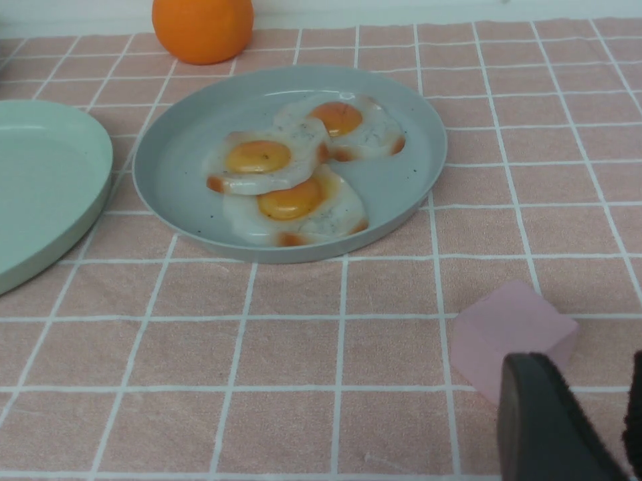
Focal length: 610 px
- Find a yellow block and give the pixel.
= No yellow block visible
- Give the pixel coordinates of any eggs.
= [293, 161]
